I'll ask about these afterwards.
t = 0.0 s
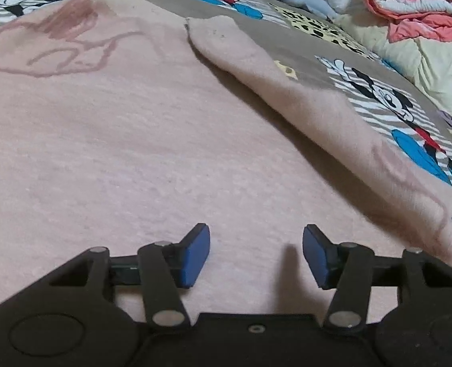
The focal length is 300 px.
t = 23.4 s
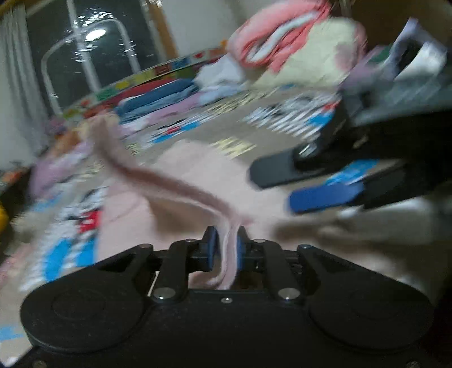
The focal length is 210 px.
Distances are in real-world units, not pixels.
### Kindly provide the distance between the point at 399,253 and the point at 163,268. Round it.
18 centimetres.

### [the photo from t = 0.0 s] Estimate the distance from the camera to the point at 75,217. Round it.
14 centimetres.

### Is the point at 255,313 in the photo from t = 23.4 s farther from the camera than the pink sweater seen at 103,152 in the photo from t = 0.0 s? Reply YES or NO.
NO.

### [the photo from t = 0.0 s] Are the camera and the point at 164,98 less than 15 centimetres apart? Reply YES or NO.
NO.

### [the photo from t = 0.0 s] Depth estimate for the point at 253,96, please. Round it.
29 centimetres.

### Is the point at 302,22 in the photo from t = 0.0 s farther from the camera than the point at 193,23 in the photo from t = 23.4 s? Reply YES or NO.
NO.

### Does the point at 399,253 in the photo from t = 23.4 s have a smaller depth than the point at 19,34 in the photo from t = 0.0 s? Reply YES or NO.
YES.

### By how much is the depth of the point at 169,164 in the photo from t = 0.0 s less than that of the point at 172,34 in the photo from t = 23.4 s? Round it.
129 centimetres.

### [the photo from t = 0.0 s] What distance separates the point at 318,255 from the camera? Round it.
11 centimetres.

